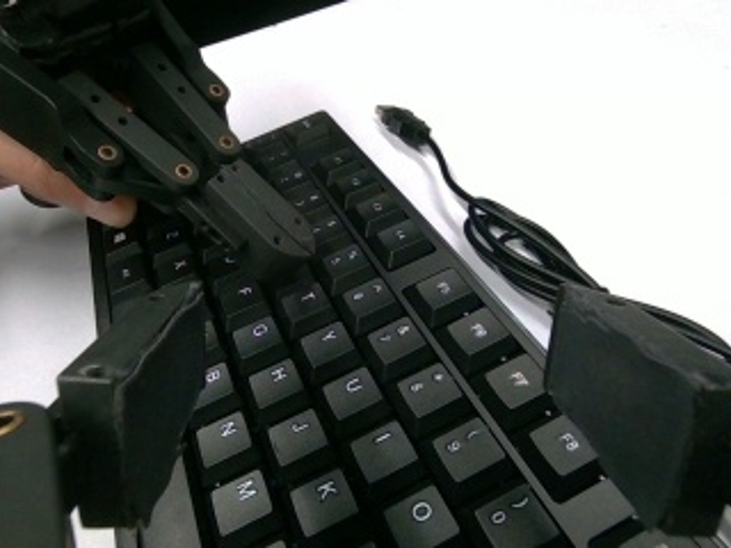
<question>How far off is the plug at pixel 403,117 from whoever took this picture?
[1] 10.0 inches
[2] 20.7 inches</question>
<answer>1</answer>
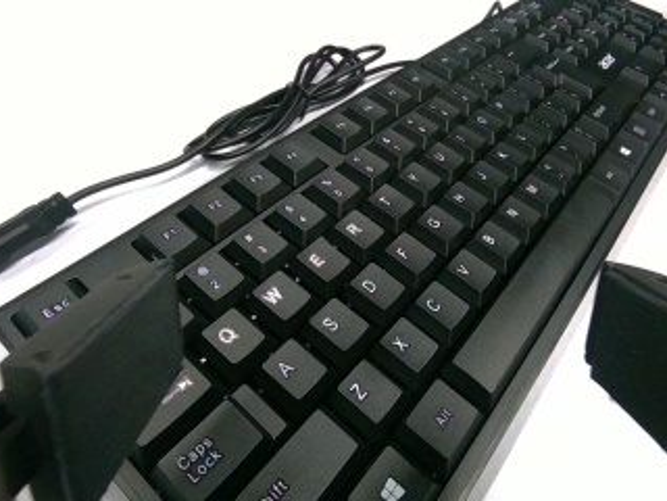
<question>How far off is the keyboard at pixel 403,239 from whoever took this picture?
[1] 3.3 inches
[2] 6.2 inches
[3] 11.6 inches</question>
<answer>2</answer>
